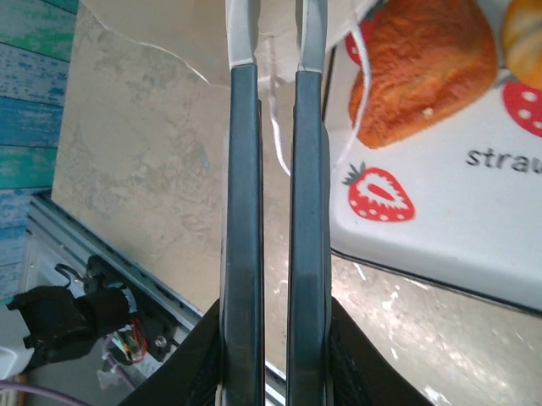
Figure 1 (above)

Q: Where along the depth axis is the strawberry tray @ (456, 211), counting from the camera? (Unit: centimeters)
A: 26.2 centimetres
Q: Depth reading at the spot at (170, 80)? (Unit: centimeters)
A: 41.9 centimetres
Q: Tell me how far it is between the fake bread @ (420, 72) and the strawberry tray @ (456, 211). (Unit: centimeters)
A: 11.1 centimetres
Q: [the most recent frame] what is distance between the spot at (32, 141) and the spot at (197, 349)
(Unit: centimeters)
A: 68.7 centimetres
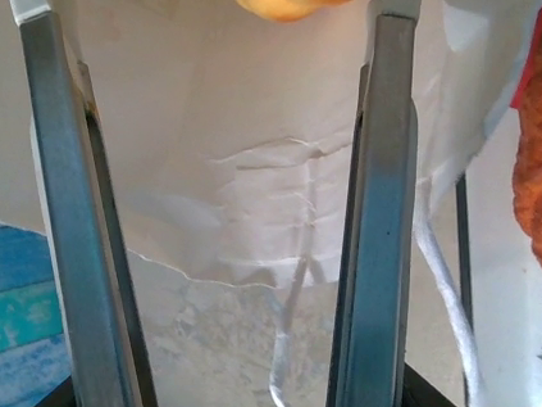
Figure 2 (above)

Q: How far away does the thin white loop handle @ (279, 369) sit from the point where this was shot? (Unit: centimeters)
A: 35.0 centimetres
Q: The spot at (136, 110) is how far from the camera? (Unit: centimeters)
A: 24.2 centimetres
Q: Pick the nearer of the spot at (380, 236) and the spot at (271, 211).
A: The spot at (380, 236)
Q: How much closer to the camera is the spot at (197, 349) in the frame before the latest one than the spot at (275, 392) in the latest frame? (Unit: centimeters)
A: 28.8 centimetres
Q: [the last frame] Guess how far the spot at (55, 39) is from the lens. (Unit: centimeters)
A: 8.4 centimetres
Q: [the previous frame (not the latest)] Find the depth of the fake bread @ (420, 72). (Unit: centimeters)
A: 23.4 centimetres
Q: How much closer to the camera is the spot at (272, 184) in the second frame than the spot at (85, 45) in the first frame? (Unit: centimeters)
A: 23.1 centimetres
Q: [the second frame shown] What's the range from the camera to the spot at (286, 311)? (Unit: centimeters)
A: 33.0 centimetres
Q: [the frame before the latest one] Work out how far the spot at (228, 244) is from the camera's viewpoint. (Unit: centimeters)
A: 7.6 centimetres
